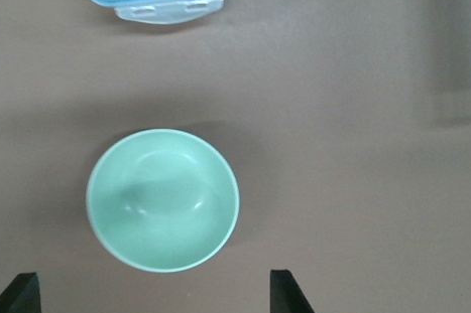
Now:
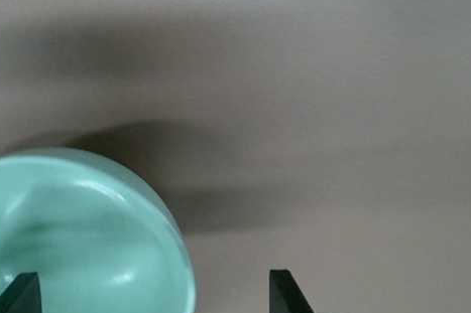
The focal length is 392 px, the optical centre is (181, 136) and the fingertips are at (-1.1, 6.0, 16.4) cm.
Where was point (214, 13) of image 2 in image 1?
[245, 65]
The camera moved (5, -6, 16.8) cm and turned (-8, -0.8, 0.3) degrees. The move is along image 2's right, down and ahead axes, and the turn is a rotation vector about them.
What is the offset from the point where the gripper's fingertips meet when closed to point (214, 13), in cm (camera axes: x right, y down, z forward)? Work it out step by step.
In image 1: (245, 65)
Lens distortion: small
Corrected for the turn = (245, 65) rotated by (8, 0.8, -0.3) degrees = (253, 6)
Parallax in x = 253 - 214 = 39 px
Pixels from centre = 253 - 181 = 72 px
Depth = (focal length × move right - pixels from centre × move ahead) / parallax = (392 × 5 - 72 × 16.8) / 39 = (1960 - 1209.6) / 39 = 750.4 / 39 = 19.2 cm
Right of the camera = (x - centre x) × depth / focal length = (214 - 181) × 19.2 / 392 = 1.6 cm
Down from the camera = (y - centre y) × depth / focal length = (13 - 136) × 19.2 / 392 = -6.0 cm
From the fingertips = (right, down, depth) - fingertips = (1.6, -6.0, 19.2) - (-1.1, 6.0, 16.4) = (2.7, -12.0, 2.8) cm
Would the fingertips close on that exact spot? no
